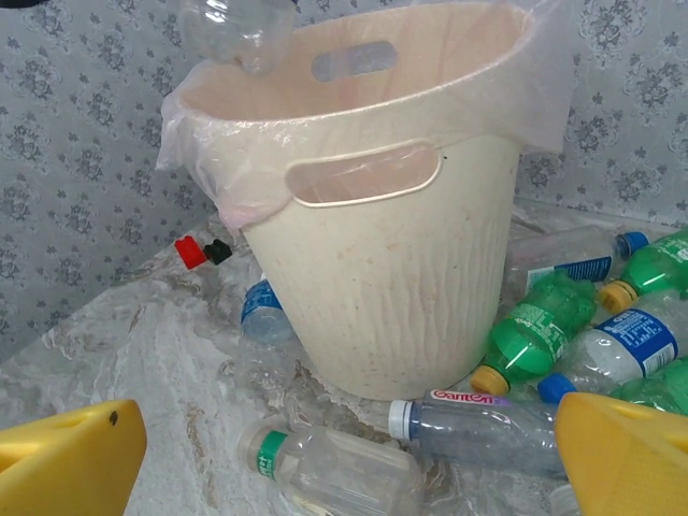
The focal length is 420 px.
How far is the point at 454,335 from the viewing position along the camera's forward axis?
1.179 feet

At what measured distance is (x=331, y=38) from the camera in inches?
16.44

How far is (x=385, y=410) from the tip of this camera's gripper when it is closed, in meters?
0.337

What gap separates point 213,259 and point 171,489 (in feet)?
1.136

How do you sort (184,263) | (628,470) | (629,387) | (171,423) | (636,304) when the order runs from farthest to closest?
(184,263) > (171,423) > (636,304) > (629,387) > (628,470)

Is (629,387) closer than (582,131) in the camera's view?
Yes

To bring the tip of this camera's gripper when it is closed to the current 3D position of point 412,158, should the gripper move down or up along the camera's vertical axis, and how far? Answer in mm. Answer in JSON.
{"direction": "up", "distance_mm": 91}

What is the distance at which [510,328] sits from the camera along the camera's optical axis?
387 mm

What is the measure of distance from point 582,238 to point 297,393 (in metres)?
0.356

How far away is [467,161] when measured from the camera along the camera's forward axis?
25.0 cm

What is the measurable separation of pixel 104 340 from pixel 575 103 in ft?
2.283

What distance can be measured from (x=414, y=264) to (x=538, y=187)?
432 mm

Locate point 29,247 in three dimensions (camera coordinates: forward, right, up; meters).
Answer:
(0.614, -0.467, 0.016)

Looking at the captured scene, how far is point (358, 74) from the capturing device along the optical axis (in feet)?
1.440

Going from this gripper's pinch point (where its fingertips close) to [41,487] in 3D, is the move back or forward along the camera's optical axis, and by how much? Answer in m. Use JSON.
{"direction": "back", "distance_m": 0.029}

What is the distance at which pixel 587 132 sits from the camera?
0.542m

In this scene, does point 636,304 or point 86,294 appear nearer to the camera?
point 636,304

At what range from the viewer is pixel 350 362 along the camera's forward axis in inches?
14.92

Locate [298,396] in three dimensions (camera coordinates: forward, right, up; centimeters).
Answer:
(44.1, -5.0, -14.5)

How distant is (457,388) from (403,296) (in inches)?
6.21

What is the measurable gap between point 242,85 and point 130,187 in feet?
1.380

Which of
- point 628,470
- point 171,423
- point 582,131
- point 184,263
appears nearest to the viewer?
point 628,470

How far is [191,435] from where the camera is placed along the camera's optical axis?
0.429m

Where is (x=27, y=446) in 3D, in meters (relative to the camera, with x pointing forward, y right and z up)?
(0.070, -0.054, -0.032)

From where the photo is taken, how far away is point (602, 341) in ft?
1.177

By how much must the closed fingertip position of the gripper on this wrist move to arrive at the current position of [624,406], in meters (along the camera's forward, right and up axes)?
(-0.011, 0.054, 0.006)
